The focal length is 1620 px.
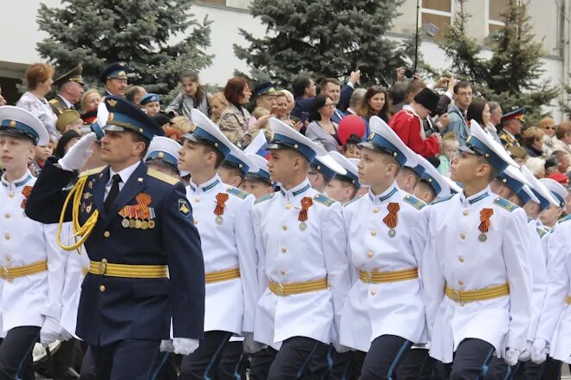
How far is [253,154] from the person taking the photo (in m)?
11.5

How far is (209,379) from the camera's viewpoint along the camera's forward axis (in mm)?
9574

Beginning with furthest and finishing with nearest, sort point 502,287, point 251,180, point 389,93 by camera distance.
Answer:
point 389,93, point 251,180, point 502,287

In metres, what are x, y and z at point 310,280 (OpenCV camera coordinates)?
(0.15, 0.53, 9.58)

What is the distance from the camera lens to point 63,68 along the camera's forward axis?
21031mm

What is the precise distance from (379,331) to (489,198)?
38.9 inches

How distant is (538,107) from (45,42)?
10.4 meters

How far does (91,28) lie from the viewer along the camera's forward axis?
68.7 ft

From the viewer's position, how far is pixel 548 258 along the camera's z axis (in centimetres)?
1128

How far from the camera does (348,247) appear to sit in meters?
9.69

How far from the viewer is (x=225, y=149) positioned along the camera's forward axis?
33.0 ft

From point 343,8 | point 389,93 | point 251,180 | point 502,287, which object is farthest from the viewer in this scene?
point 343,8

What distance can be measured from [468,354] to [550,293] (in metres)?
1.39

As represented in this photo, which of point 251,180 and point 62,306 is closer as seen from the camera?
point 62,306

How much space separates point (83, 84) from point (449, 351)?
39.5 feet

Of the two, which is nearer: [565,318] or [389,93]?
[565,318]

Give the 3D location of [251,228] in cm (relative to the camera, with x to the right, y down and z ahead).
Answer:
(-21, 23, 1000)

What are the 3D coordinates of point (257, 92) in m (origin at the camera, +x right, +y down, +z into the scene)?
(-0.32, -1.13, 18.78)

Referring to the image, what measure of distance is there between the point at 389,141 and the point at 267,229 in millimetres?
914

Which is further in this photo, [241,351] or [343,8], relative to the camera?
[343,8]

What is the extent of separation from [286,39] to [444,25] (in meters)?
14.0

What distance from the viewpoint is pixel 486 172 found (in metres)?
9.40

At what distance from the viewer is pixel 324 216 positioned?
9680mm
